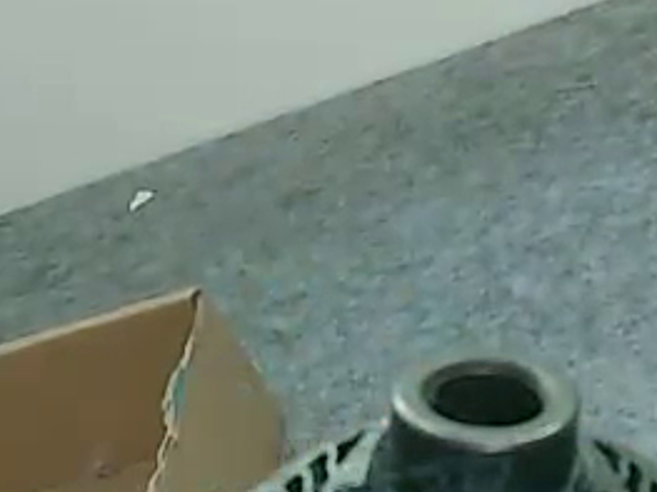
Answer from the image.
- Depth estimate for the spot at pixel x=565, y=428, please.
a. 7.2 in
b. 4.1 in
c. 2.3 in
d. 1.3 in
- b
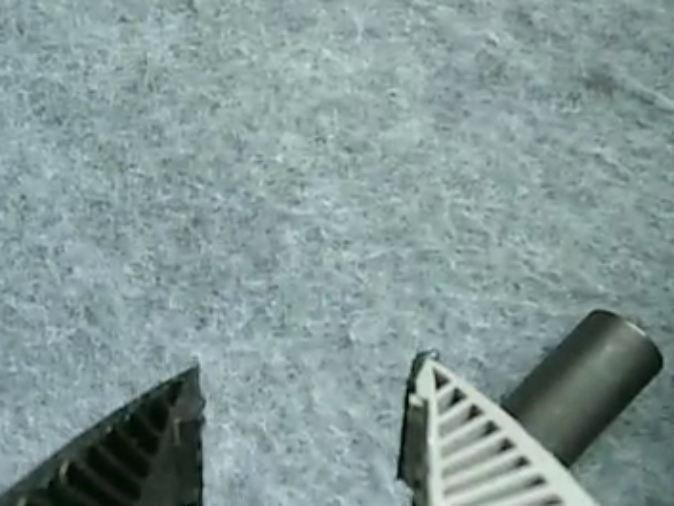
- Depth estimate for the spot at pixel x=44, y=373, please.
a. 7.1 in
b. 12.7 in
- a
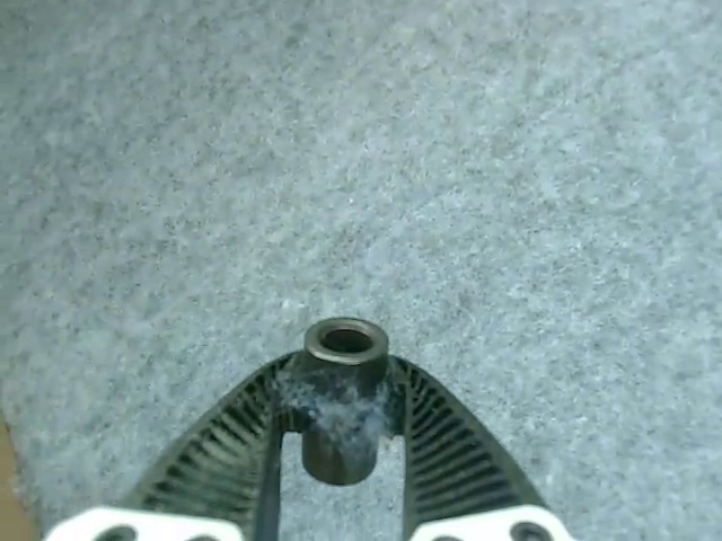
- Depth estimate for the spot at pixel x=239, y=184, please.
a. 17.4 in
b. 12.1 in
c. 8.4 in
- c
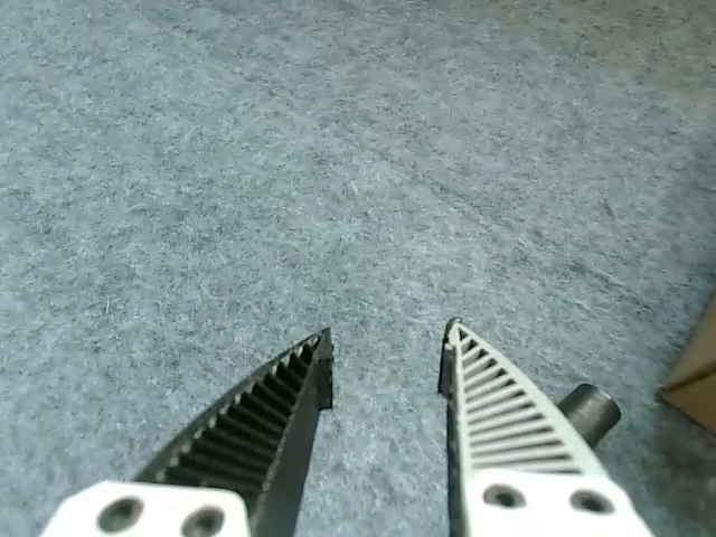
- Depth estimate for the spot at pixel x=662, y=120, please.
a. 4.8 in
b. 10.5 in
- b
